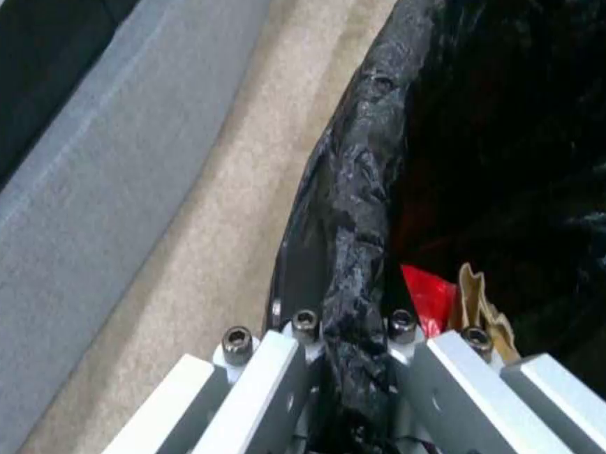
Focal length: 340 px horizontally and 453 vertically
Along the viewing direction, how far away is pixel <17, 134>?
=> 30.0 cm
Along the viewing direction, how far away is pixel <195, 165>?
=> 51.5 cm
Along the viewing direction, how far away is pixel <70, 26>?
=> 32.5 cm
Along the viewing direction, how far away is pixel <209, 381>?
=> 8.0 cm
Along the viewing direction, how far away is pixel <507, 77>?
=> 17.7 cm
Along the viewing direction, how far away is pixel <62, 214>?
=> 34.6 cm
